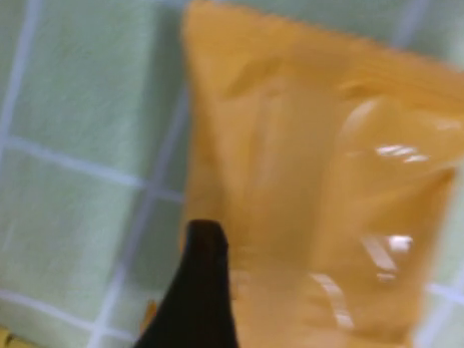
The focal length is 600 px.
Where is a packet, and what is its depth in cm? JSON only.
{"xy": [327, 168], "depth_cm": 14.6}
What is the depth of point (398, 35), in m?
0.142
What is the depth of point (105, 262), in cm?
17.5
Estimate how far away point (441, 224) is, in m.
0.147
